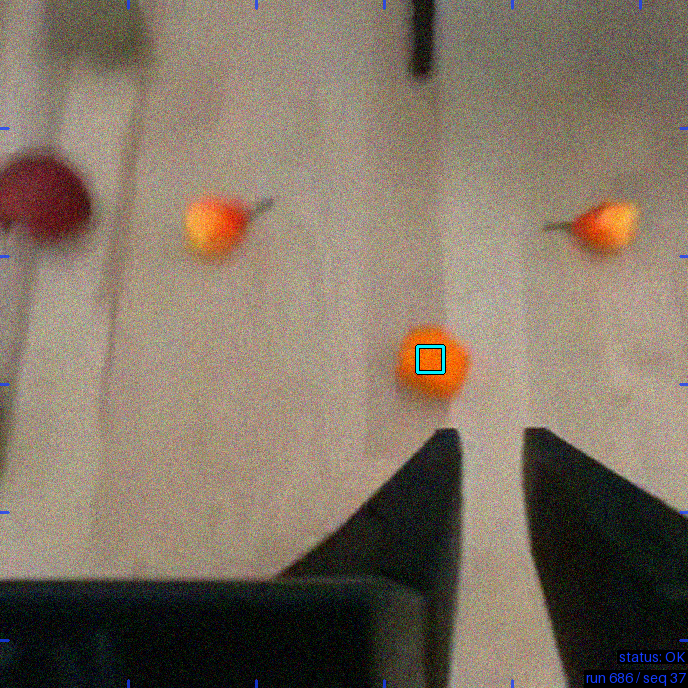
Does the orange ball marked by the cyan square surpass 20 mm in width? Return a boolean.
True
